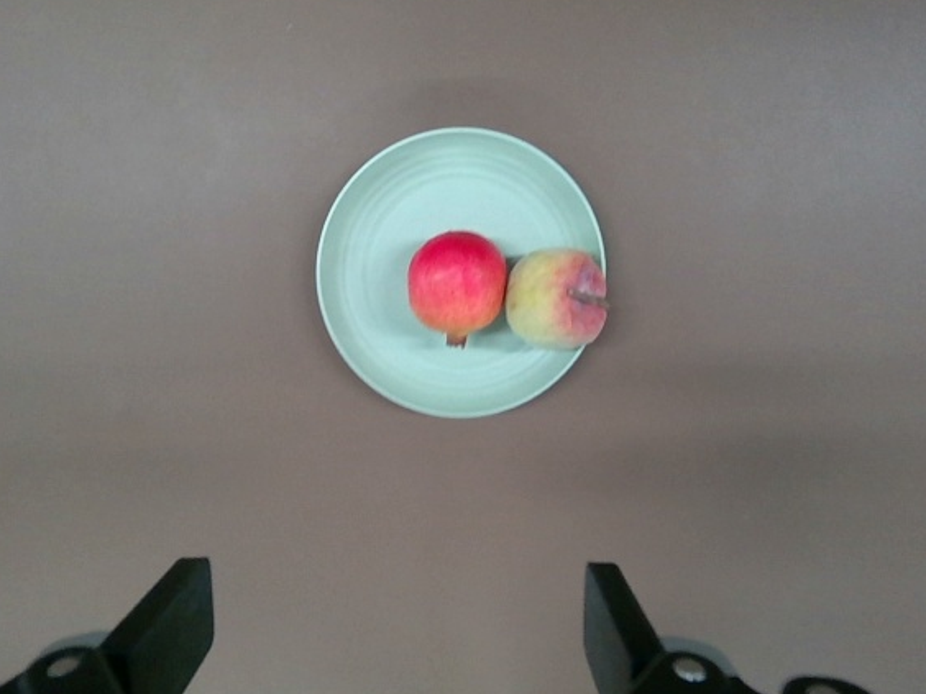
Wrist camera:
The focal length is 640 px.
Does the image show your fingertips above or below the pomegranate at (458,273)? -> Below.
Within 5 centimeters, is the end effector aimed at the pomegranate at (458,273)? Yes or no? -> No.
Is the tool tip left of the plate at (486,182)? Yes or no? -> Yes.
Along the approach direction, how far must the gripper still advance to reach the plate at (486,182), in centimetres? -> 35.5 centimeters.
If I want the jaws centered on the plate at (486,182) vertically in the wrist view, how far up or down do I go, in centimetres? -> 14.8 centimeters up.
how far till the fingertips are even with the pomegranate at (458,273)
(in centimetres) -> 30.0 centimeters.
